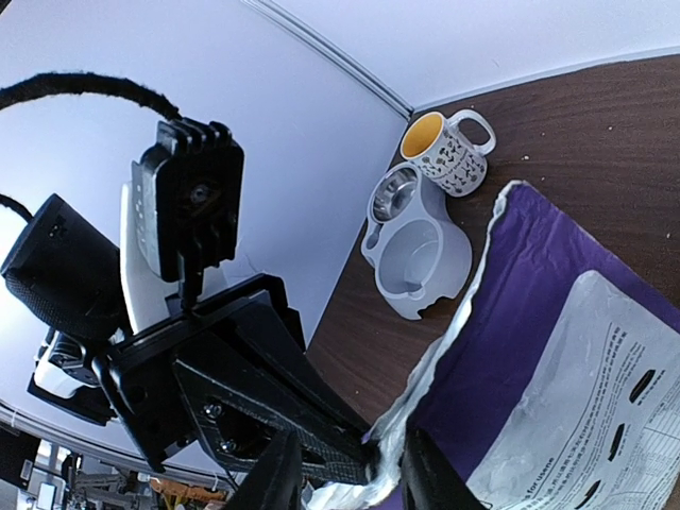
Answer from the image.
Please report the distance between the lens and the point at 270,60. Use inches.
approx. 27.3 in
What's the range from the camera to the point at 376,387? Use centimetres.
approx. 52.6 cm
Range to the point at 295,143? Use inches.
approx. 29.2 in
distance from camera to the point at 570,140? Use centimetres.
approx. 42.2 cm
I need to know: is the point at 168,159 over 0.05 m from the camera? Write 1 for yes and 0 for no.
1
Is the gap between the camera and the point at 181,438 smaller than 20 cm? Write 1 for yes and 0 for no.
1
